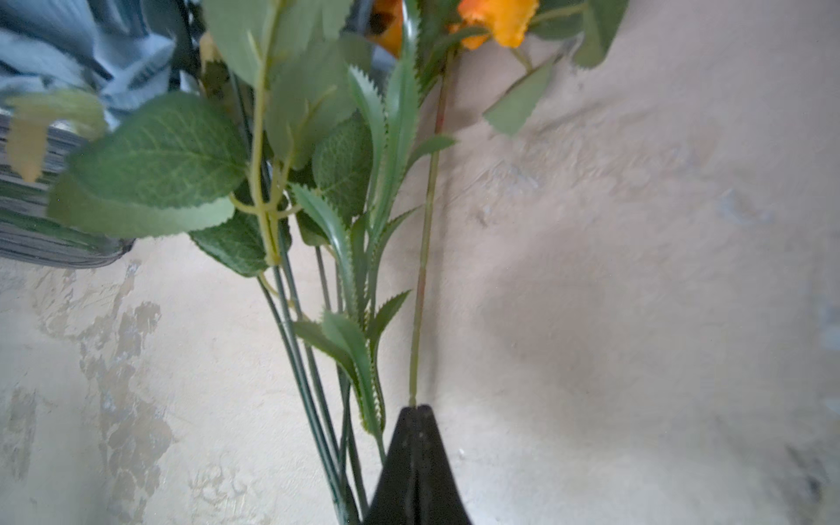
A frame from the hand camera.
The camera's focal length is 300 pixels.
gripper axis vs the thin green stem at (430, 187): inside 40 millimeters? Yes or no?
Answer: No
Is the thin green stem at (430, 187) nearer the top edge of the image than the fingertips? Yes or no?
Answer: Yes
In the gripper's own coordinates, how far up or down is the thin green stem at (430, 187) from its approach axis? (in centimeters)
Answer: 5.2 centimeters up
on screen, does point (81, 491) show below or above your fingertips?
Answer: Below
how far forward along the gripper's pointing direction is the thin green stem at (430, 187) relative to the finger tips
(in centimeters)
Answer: 8.5 centimeters
